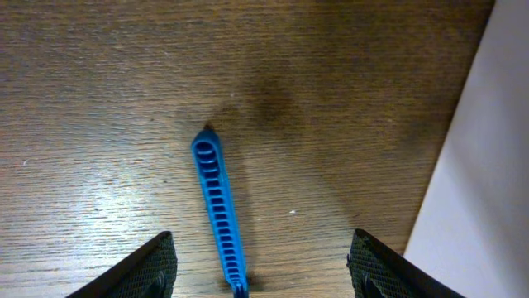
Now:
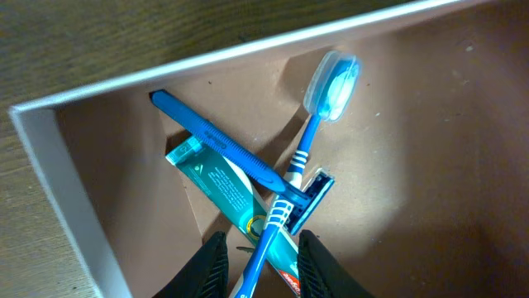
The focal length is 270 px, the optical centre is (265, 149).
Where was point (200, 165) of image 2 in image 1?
out of view
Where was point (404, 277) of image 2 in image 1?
out of view
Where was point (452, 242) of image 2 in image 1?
out of view
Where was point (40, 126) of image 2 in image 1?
moved
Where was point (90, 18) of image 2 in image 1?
out of view
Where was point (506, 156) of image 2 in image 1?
out of view
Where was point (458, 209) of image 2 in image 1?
out of view
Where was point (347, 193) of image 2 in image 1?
out of view
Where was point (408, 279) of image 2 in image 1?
out of view
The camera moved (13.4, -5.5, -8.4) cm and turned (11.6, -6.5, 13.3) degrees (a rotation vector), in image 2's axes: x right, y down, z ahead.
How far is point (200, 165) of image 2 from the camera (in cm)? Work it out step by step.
Match in image 1: out of view, so can't triangulate
Estimated depth: about 16.2 cm
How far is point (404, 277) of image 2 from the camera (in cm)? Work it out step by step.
Match in image 1: out of view, so can't triangulate
Estimated depth: about 19.2 cm
